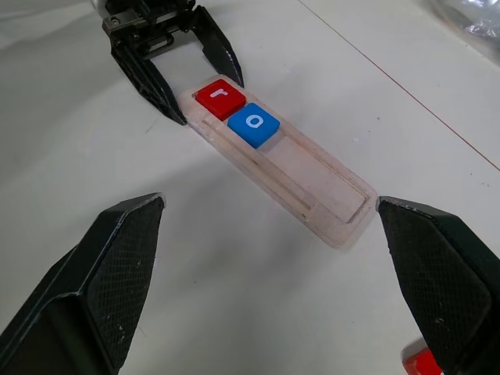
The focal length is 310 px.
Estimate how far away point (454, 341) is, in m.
0.066
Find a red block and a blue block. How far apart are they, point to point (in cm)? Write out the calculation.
Red block: at (219, 98), depth ≈ 25.7 cm
Blue block: at (251, 123), depth ≈ 25.1 cm
Difference across the image ≈ 3.4 cm
Depth difference = 25.7 - 25.1 = 0.6 cm
Straight-line distance = sqrt(difference across the image^2 + depth difference^2) = sqrt(3.4^2 + 0.6^2) = 3.5 cm
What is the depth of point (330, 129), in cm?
26.5
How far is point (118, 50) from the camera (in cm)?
23.5
